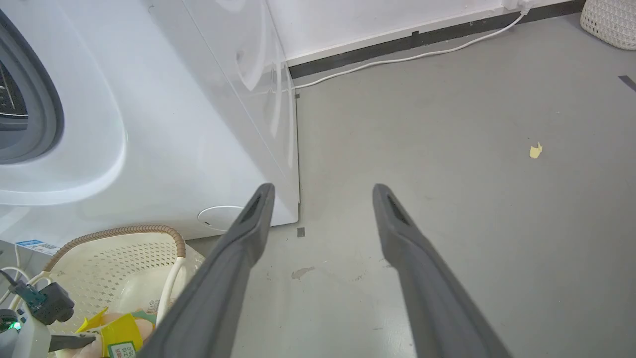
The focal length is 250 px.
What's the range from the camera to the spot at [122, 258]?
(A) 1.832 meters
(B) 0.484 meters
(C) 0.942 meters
B
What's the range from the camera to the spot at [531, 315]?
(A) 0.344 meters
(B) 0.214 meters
A
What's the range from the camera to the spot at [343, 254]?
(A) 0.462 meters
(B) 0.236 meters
A
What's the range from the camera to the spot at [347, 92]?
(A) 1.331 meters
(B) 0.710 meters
B
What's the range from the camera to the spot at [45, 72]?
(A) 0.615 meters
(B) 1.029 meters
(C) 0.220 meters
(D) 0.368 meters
C
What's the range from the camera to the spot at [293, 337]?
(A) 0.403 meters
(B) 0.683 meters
A
